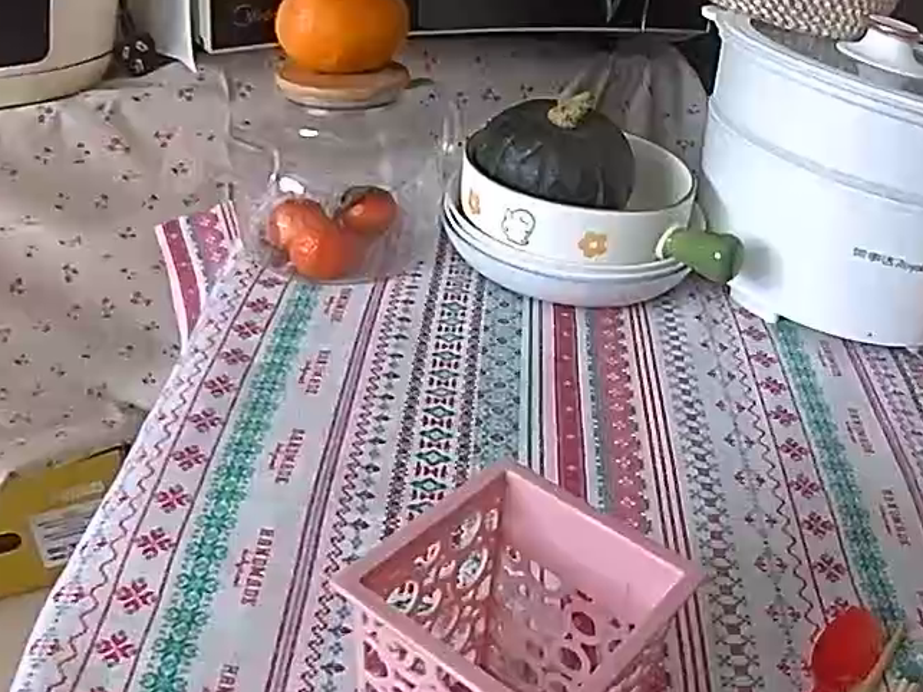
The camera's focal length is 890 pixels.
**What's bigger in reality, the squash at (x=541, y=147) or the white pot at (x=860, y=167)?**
the white pot

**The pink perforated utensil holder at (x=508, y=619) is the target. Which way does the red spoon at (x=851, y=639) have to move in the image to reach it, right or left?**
left

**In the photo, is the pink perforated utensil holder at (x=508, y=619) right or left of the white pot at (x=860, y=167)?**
left

